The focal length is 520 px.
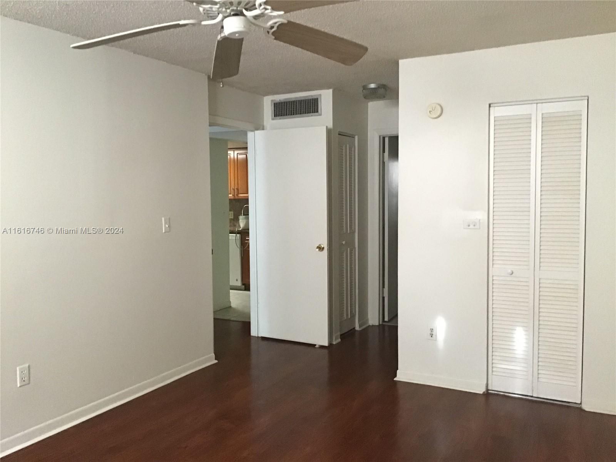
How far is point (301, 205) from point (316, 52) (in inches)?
104

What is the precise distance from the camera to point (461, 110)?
11.7ft

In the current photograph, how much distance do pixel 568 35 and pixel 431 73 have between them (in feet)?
2.87

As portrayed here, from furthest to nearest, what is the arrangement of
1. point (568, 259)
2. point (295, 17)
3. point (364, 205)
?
point (364, 205) → point (568, 259) → point (295, 17)

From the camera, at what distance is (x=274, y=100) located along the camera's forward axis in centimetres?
498

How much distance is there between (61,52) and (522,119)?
2.91 metres

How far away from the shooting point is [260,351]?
15.1 ft

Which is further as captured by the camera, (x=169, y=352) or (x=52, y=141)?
(x=169, y=352)

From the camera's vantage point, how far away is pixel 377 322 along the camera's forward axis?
5.59 meters

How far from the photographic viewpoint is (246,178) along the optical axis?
7.62 m

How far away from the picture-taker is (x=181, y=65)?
385 cm

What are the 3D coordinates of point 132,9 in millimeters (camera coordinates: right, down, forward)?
(-897, -1131, 2641)

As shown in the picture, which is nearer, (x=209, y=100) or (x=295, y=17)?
(x=295, y=17)

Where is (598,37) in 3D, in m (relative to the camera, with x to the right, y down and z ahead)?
(1.78, -1.19, 3.18)

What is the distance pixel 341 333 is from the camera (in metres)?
5.10

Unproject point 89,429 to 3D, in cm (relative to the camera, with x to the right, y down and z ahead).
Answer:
(-131, 119, 310)

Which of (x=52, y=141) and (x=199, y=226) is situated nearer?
(x=52, y=141)

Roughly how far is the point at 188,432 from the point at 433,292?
6.28 ft

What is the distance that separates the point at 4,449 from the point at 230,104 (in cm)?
308

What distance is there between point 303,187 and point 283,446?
2443 millimetres

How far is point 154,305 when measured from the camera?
147 inches

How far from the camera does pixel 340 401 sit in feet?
11.4

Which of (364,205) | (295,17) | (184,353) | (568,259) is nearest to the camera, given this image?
(295,17)
